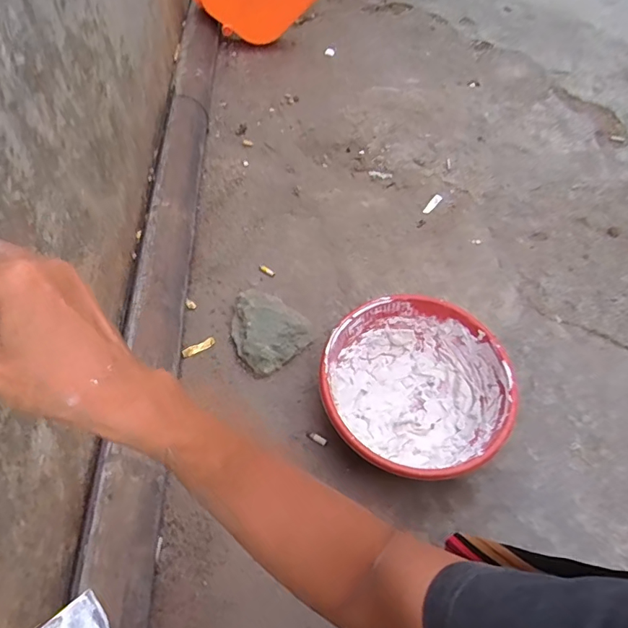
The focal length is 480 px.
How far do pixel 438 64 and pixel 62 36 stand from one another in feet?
3.291

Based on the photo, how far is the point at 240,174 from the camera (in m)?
0.993

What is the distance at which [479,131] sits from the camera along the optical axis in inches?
44.55

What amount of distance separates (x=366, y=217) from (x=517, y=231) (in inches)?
11.68

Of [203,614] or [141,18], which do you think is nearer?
[203,614]

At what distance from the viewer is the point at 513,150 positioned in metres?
1.101

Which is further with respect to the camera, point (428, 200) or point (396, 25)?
point (396, 25)

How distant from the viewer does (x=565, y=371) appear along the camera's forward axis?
0.777 meters

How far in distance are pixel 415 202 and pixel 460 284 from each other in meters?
0.204

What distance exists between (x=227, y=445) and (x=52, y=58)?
0.480 meters

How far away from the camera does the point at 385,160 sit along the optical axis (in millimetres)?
1053

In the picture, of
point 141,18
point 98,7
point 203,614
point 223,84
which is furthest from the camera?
point 223,84

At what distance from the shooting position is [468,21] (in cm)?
141.2

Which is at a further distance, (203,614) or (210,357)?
(210,357)

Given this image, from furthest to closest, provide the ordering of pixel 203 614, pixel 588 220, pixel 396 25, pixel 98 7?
pixel 396 25, pixel 588 220, pixel 98 7, pixel 203 614

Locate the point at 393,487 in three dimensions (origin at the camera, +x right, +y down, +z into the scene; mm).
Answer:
(109, 239, 661)

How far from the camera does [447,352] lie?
0.749 meters

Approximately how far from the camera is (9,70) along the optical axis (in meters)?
0.434

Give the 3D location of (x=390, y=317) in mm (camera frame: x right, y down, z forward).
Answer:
(117, 5, 739)

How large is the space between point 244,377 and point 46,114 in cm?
42.7

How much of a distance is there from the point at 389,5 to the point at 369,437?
4.536 feet

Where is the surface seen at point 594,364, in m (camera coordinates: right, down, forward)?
(0.463, 0.084, 0.792)

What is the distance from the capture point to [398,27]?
4.495 ft
